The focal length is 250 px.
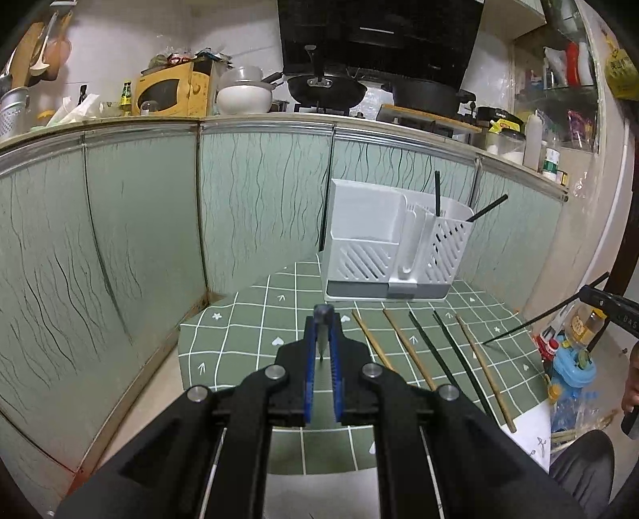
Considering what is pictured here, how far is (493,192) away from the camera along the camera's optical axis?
2.005ft

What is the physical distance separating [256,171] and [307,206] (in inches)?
7.67

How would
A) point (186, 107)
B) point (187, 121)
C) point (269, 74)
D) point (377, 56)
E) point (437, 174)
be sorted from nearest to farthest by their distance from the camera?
point (437, 174) → point (187, 121) → point (186, 107) → point (377, 56) → point (269, 74)

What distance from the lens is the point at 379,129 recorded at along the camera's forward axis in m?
0.62

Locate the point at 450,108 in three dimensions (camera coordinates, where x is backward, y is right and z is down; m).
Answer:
(-0.726, 0.501, -0.586)

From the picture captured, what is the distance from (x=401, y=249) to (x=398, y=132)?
429 mm

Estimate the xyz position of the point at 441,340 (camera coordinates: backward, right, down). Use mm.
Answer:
(-332, 186, 124)

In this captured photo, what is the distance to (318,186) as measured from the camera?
28.25 inches

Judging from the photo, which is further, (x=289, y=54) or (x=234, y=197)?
(x=289, y=54)

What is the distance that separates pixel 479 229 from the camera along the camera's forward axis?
26.38 inches

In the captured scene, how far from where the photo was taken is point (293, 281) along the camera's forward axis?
44.4cm

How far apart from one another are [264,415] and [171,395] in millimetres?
794

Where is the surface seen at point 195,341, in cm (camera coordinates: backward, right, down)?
(-29.2, -16.8, 11.0)

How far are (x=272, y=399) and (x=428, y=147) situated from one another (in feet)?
2.41

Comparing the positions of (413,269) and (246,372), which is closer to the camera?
(246,372)

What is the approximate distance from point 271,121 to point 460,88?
1053mm

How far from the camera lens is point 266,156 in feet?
2.28

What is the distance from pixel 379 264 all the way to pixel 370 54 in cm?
109.3

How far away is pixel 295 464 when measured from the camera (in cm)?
16.7

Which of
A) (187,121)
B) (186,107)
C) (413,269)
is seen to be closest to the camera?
(413,269)

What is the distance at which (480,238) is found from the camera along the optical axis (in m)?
0.68

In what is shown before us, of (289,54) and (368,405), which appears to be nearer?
(368,405)

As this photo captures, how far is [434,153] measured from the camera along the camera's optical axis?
24.24 inches
